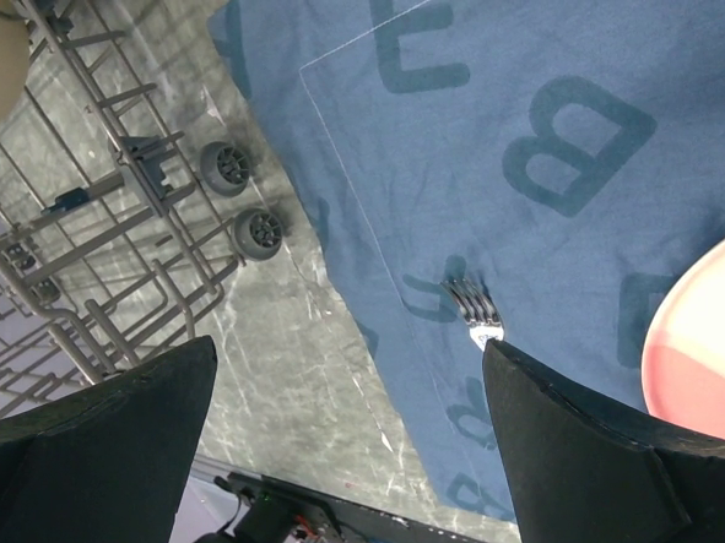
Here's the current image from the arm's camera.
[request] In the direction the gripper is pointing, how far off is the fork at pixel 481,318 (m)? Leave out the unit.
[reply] 0.087
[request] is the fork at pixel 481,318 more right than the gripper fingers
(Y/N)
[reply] Y.
